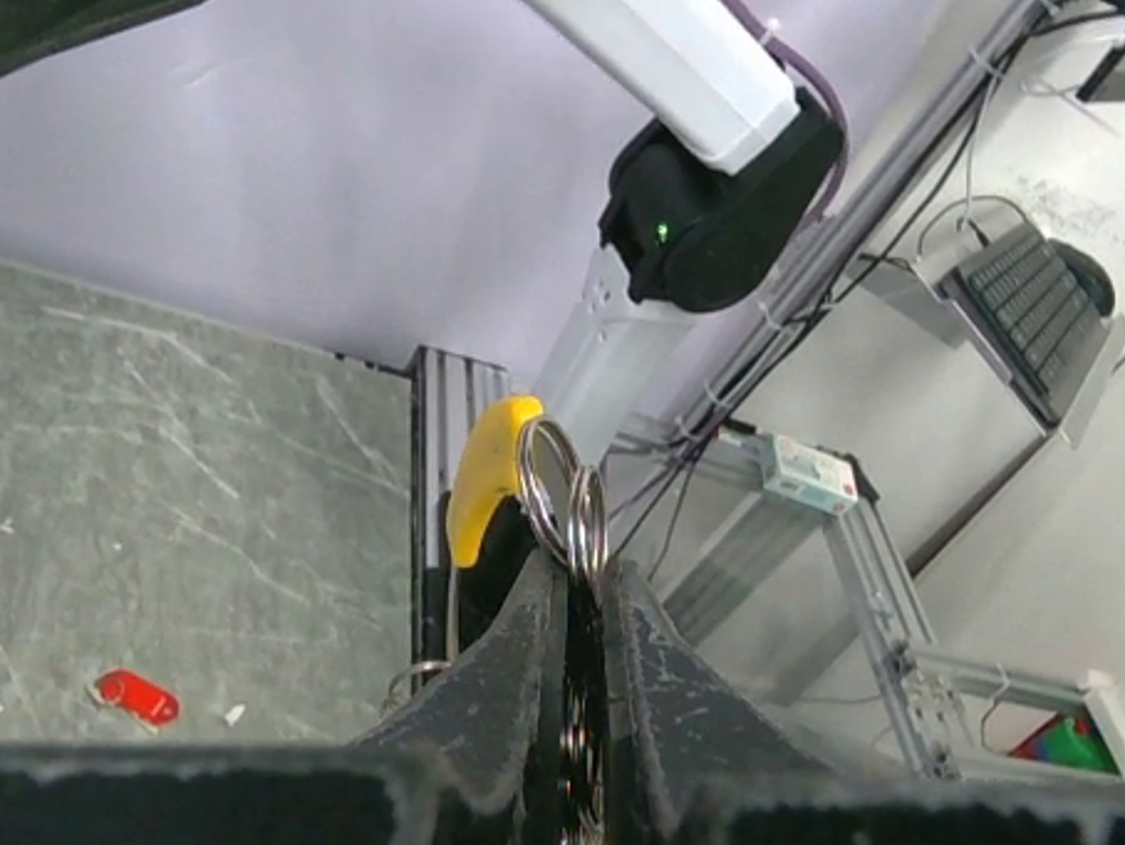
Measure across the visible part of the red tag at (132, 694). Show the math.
True size: about 5.3 cm
Endpoints: (100, 678), (177, 717)
Size in pixels = sqrt((177 - 100)^2 + (717 - 678)^2) = 86 px
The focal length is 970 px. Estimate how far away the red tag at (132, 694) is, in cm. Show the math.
Depth = focal length * true size / size in pixels = 970 * 5.3 / 86 = 59.8 cm
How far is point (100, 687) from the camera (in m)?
0.591
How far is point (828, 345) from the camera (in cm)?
120.8
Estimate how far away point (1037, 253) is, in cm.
93.8
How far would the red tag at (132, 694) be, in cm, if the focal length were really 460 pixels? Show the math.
Depth = focal length * true size / size in pixels = 460 * 5.3 / 86 = 28.3 cm
